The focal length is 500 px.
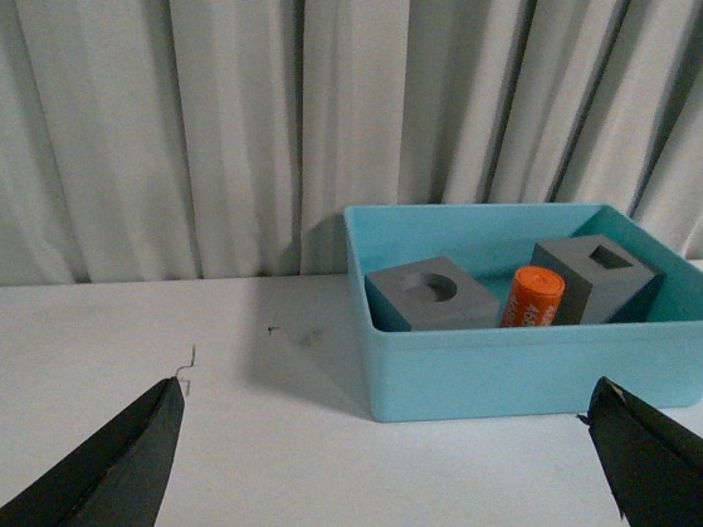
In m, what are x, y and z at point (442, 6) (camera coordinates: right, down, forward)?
(0.088, -0.251, 0.500)

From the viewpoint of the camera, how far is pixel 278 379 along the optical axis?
1.554 feet

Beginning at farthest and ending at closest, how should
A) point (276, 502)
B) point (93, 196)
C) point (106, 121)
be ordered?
point (93, 196) → point (106, 121) → point (276, 502)

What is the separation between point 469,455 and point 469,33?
40.2 centimetres

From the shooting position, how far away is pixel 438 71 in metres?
0.53

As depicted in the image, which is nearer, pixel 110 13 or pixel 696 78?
pixel 110 13

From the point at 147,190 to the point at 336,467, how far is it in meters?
0.35

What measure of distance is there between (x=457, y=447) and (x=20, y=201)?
1.670ft

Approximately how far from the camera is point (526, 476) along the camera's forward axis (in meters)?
0.39

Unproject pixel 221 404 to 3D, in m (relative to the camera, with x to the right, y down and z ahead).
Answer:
(-0.116, 0.126, 0.442)

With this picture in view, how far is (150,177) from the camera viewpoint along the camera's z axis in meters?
0.54

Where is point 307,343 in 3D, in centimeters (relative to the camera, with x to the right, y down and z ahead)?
(-4.6, 8.4, 52.0)

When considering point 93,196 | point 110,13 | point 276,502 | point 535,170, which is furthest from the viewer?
point 535,170

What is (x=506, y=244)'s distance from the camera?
617 mm

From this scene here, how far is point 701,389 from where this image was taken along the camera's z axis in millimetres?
445

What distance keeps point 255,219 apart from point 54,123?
0.23 m

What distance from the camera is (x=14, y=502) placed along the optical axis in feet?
0.21

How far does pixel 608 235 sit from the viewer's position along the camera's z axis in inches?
23.36

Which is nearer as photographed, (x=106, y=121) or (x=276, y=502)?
(x=276, y=502)

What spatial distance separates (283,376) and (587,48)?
17.76 inches

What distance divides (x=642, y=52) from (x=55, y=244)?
67.7cm

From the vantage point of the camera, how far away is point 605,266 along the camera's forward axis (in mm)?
537

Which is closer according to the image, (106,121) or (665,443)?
(665,443)
